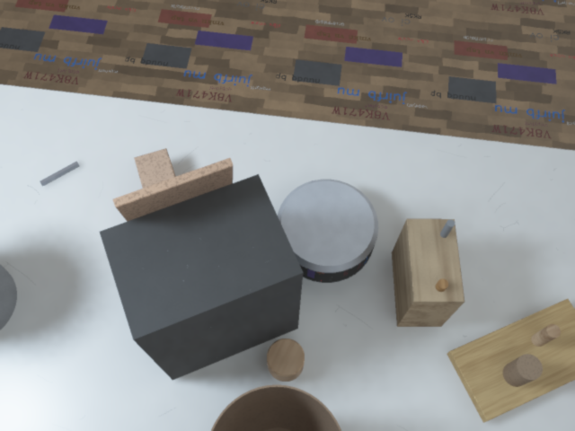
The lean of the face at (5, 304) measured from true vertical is 3 degrees.
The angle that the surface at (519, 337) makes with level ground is 0 degrees.
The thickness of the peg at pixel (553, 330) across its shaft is 0.4 inches.
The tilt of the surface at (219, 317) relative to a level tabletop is 90 degrees.
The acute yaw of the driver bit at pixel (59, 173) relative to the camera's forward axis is 54 degrees.
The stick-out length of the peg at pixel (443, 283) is 0.3 inches.
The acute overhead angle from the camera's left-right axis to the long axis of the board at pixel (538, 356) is 23 degrees.
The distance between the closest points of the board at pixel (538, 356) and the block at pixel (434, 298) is 0.8 inches.
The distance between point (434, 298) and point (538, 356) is 4.6 inches.
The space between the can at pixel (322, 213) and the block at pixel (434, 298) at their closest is 0.6 inches.
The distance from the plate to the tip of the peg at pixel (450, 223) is 0.8 inches.
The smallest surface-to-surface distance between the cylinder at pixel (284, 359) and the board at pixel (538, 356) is 4.6 inches.
